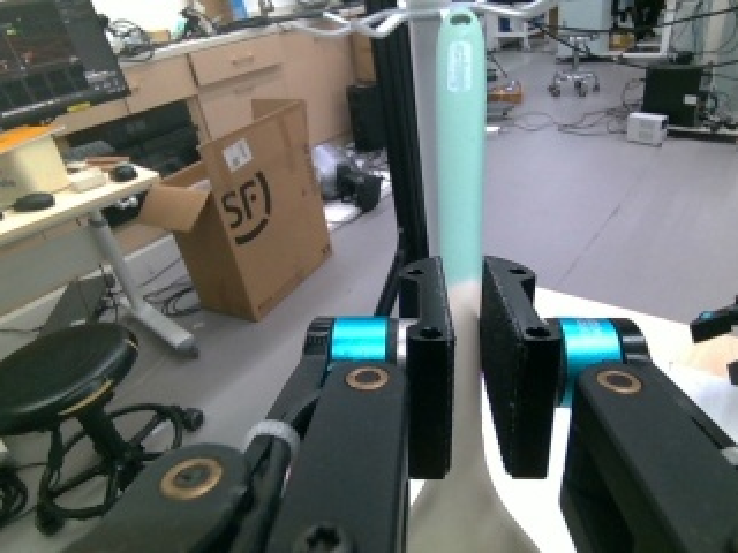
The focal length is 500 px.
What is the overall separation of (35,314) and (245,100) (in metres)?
1.520

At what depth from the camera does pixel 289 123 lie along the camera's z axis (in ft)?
6.173

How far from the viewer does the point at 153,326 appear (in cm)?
188.9

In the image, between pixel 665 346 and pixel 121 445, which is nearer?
pixel 665 346

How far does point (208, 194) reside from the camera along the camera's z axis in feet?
5.469

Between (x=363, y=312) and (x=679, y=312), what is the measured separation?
1090 millimetres

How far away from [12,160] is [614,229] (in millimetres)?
2128

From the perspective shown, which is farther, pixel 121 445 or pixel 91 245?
pixel 91 245

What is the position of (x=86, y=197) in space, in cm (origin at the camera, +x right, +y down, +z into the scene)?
(-75.4, -21.4, 140.8)

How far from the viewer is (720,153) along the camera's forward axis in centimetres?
259.9

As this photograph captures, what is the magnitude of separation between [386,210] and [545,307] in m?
1.930

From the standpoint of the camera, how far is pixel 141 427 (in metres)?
1.452

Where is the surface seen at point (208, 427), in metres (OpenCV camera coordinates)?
(-0.459, 0.437, 1.489)

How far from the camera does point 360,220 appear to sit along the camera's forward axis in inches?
100.33

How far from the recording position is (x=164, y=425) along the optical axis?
1.451 m

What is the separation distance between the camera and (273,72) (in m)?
2.996

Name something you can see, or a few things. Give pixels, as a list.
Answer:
- handle (460, 139)
- hooks (386, 21)
